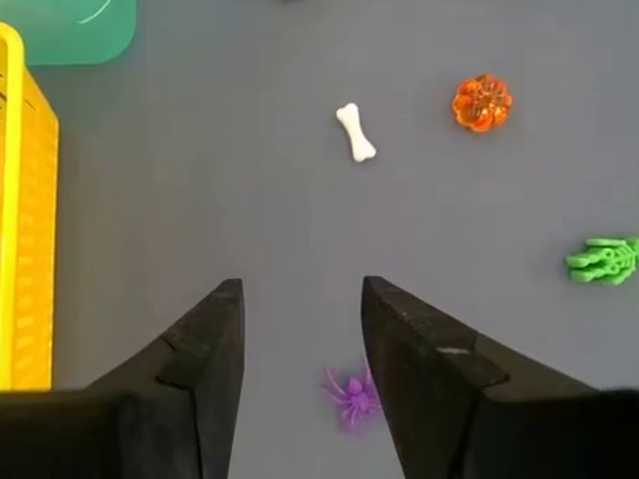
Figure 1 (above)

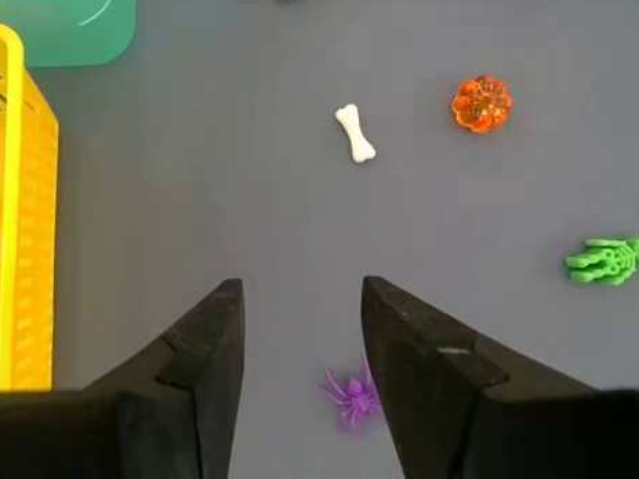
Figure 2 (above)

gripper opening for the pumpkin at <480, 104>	23 mm
